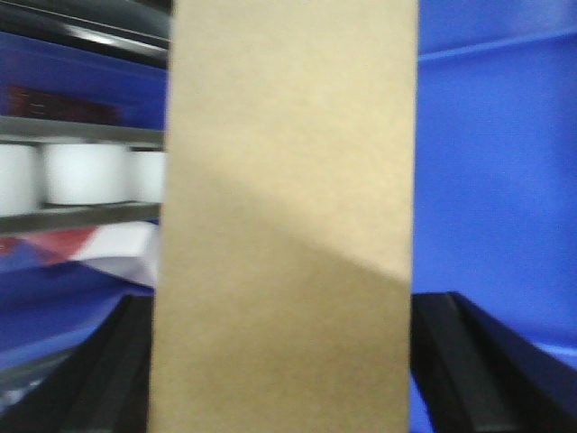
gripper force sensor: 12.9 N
Does the surface at 263,35 fall at a range of less than 7 cm from the camera? Answer yes or no.
no
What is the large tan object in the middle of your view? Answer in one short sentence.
It looks like a cardboard box.
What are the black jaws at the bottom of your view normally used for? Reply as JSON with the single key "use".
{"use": "gripping objects"}
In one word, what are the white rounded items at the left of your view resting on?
Shelf
What's the z-distance of the surface at 356,354 from the camera? Answer in a sentence.
It's about 8.8 cm away.
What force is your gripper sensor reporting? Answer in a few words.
12.9 N
The point at 283,207: more than 15 cm from the lens or not? Answer yes or no.
no
